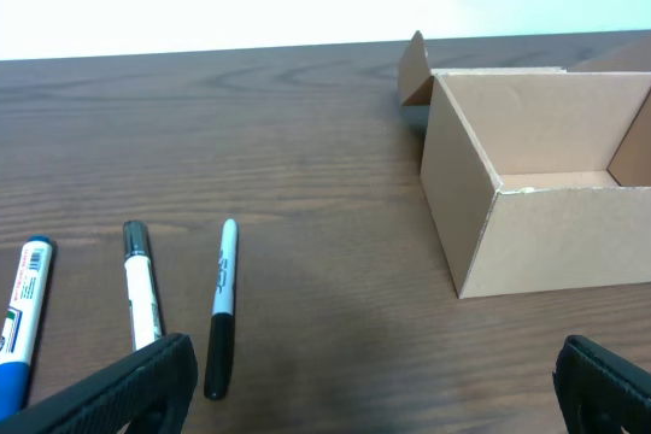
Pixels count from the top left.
quick one: does the box seen at (588, 168) move right or left to get to the blue-capped marker seen at (6, 389)? left
From the wrist camera's view, toward which side should the white marker seen at (144, 306) be moved to get in line with the gripper? right
Does moving the gripper forward 4 cm result in the fingertips stopping short of the blue-capped marker seen at (6, 389)? yes
